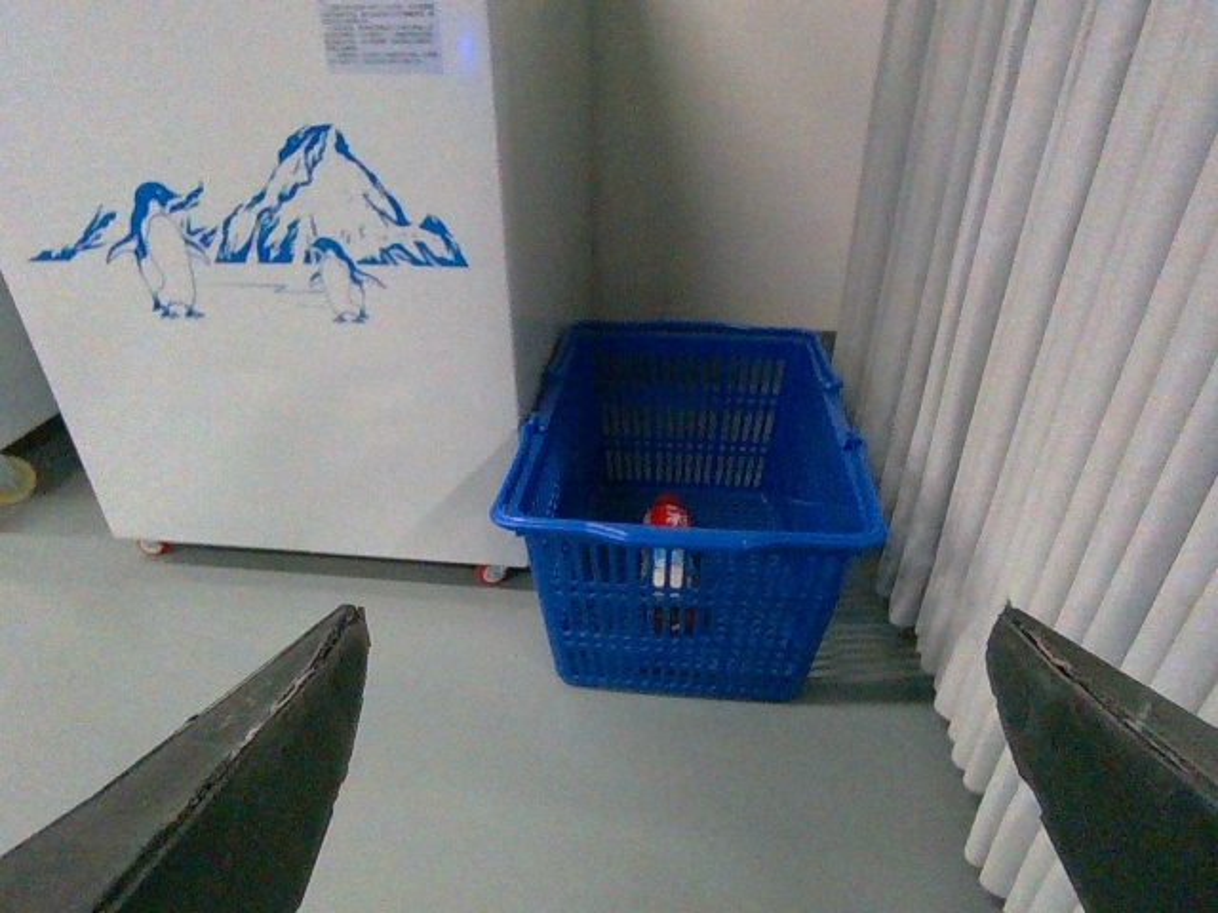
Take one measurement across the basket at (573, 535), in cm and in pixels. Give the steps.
Real size ≈ 33.9 cm
Edge pixels: (498, 496), (885, 523)
Size in the image = sqrt((885 - 498)^2 + (523 - 496)^2) = 388 px
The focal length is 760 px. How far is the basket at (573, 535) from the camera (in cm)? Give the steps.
Depth = focal length * real size / size in the image = 760 * 33.9 / 388 = 66.4 cm
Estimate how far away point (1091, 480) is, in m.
0.490
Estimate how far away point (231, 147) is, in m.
0.660
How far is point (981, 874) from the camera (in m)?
0.632
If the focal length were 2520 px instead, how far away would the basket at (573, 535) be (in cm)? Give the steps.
Depth = focal length * real size / size in the image = 2520 * 33.9 / 388 = 220.2 cm
